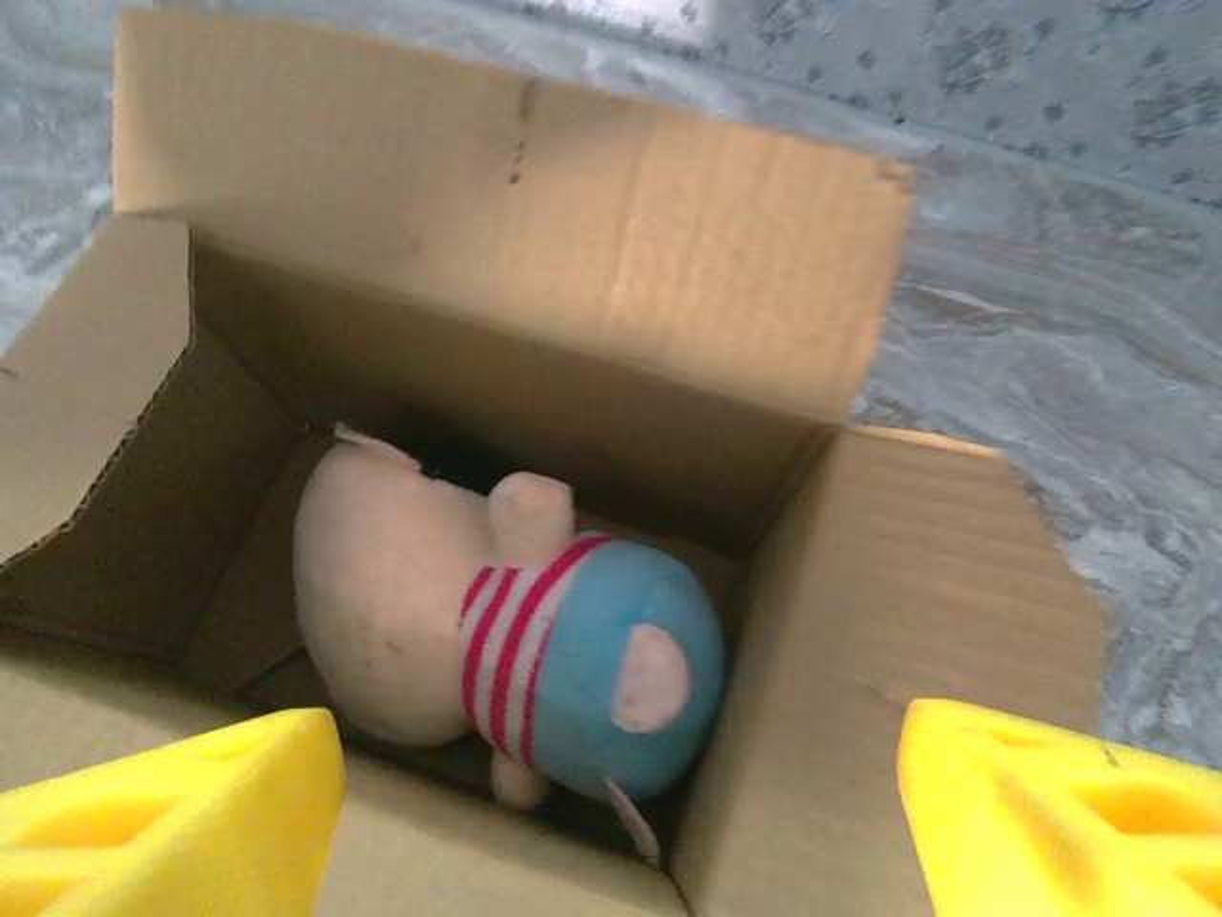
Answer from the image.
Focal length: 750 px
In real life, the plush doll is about 0.158 m long.
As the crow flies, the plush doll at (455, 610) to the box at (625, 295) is 0.115 m.
